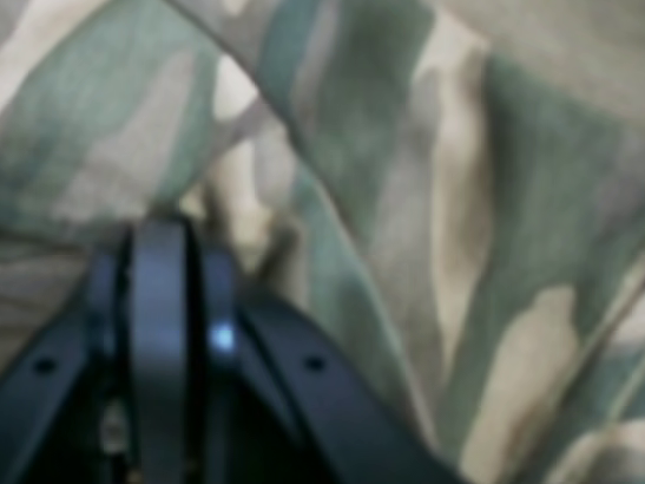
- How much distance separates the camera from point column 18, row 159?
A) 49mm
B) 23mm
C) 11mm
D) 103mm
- D) 103mm
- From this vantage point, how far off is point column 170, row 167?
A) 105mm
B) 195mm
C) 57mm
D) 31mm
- A) 105mm
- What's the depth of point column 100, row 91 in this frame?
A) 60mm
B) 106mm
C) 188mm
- B) 106mm
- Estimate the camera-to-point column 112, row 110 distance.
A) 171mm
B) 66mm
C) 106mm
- C) 106mm
